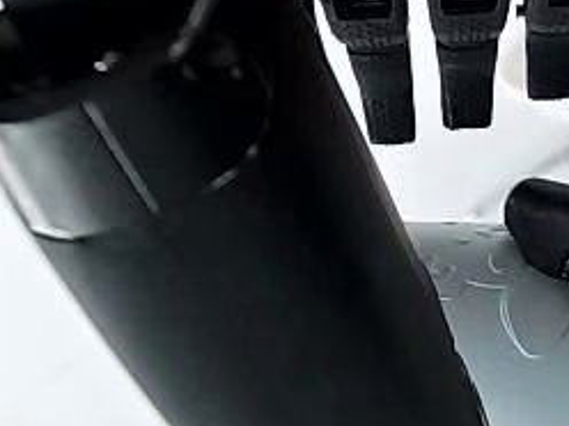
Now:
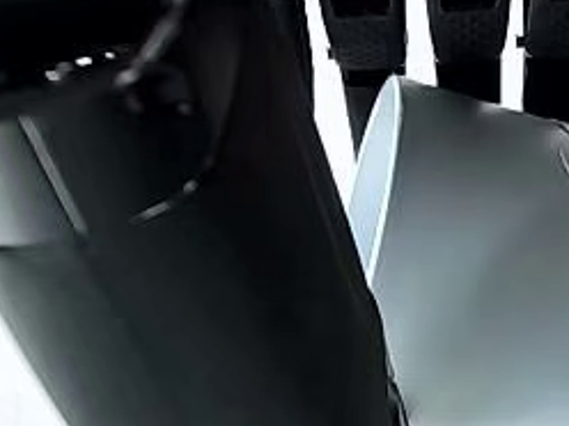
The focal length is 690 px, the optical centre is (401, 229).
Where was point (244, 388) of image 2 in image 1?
on the gripper
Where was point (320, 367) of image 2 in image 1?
on the gripper
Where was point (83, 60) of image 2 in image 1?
on the gripper
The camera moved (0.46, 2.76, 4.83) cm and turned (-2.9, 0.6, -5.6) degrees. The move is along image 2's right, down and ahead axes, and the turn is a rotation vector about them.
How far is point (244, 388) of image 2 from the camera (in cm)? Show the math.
Match in image 1: it moves with the camera, so can't triangulate
Estimated depth ≈ 6.7 cm
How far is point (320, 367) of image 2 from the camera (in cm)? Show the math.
Match in image 1: it moves with the camera, so can't triangulate
Estimated depth ≈ 7.2 cm
